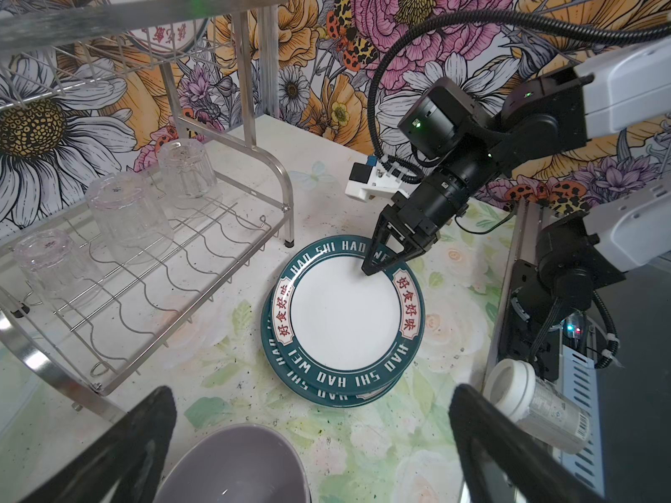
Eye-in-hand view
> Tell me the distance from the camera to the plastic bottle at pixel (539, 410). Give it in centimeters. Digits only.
31.7
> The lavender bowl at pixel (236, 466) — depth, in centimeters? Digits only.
25.6
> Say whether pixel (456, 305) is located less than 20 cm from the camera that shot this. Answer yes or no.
No
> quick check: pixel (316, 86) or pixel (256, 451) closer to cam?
pixel (256, 451)
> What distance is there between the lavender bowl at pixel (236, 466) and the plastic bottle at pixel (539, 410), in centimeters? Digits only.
30.9
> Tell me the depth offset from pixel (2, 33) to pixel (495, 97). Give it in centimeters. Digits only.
48.7
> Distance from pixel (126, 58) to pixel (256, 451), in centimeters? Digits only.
64.5
